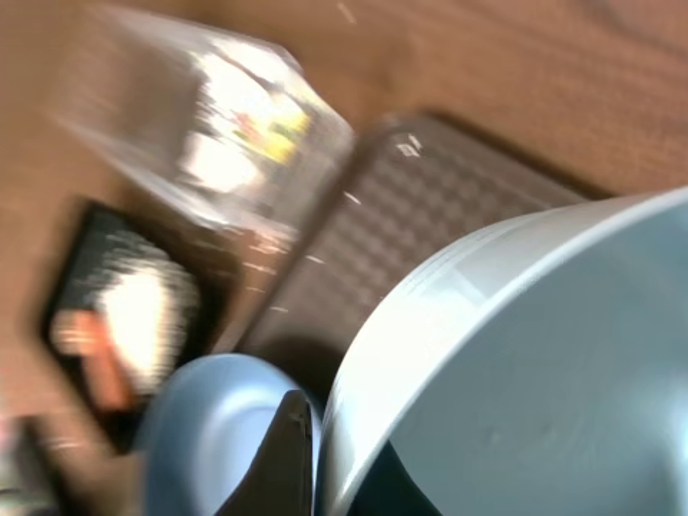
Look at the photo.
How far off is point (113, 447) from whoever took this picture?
The camera is 432 millimetres from point (113, 447).
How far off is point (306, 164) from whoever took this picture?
The camera is 355 millimetres from point (306, 164).
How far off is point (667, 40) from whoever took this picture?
The camera is 275 millimetres from point (667, 40).
